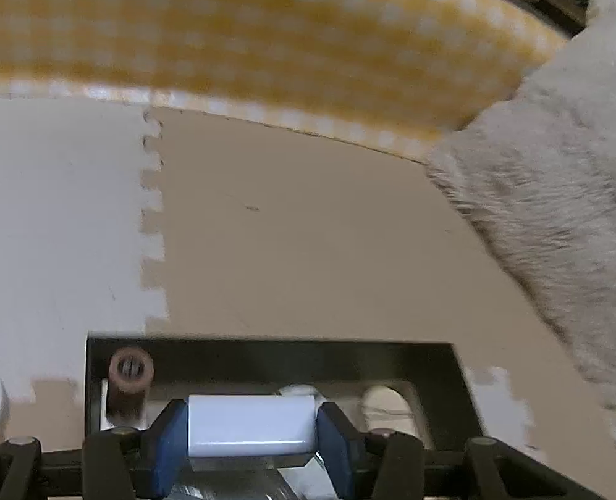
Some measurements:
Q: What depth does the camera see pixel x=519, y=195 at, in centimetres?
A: approx. 44.3 centimetres
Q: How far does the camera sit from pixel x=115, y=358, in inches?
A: approx. 6.0 inches
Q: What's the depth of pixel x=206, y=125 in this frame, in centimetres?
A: approx. 42.8 centimetres
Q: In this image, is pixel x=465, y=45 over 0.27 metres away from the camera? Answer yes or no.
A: yes
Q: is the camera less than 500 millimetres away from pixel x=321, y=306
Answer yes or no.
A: yes
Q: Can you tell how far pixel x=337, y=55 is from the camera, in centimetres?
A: approx. 41.4 centimetres
